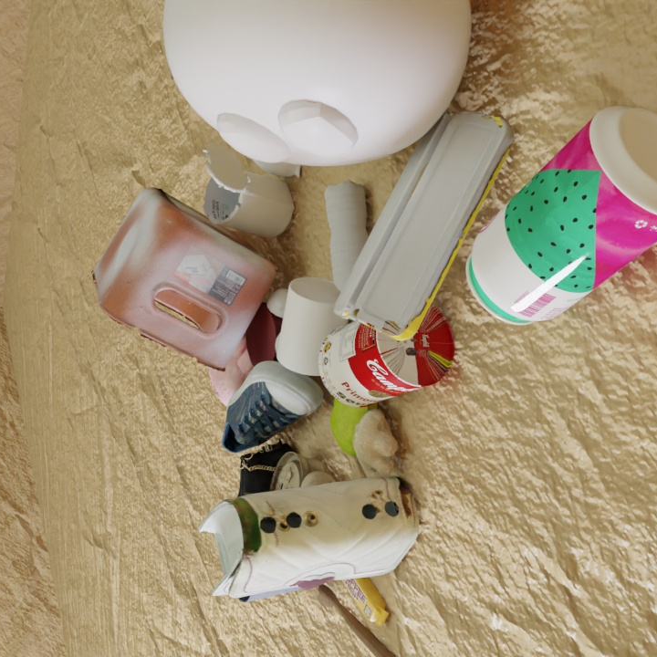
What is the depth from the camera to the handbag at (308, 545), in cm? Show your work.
Edge pixels: (218, 552), (417, 516)
Real size across the line of sight ~ 20.8 cm
Apparent size = sqrt((417 - 218)**2 + (552 - 516)**2) = 202 px
Focal length ~ 840 px
Depth = focal length * real size / apparent size = 840 * 20.8 / 202 = 86.5 cm
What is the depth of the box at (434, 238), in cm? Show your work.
Edge pixels: (480, 113), (370, 327)
Real size across the line of sight ~ 21.4 cm
Apparent size = sqrt((480 - 370)**2 + (327 - 113)**2) = 241 px
Depth = focal length * real size / apparent size = 840 * 21.4 / 241 = 74.6 cm
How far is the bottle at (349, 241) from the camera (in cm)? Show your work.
Edge pixels: (333, 185), (343, 288)
Real size across the line of sight ~ 11.2 cm
Apparent size = sqrt((343 - 333)**2 + (288 - 185)**2) = 103 px
Depth = focal length * real size / apparent size = 840 * 11.2 / 103 = 91.3 cm
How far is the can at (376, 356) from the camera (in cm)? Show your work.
Edge pixels: (320, 371), (455, 345)
Real size across the line of sight ~ 13.5 cm
Apparent size = sqrt((455 - 320)**2 + (371 - 345)**2) = 137 px
Depth = focal length * real size / apparent size = 840 * 13.5 / 137 = 82.8 cm
